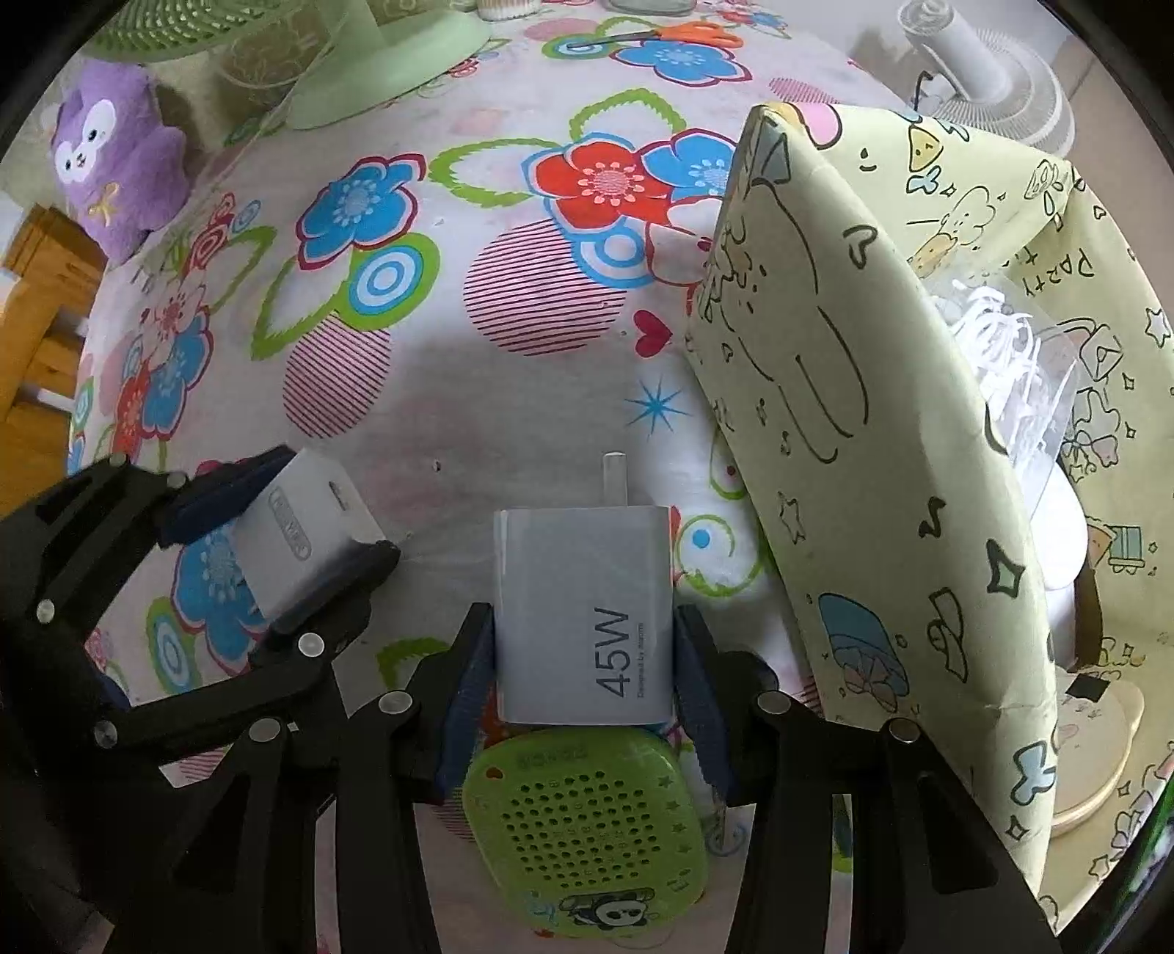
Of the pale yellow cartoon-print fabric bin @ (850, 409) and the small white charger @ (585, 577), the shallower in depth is the pale yellow cartoon-print fabric bin.
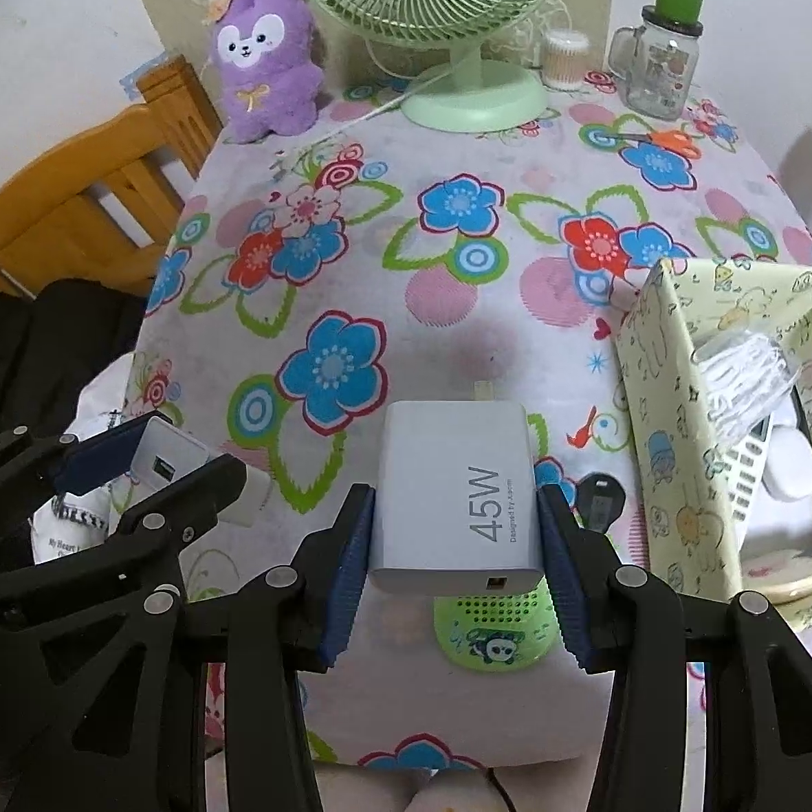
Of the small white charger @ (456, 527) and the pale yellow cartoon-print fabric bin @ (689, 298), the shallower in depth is the small white charger.
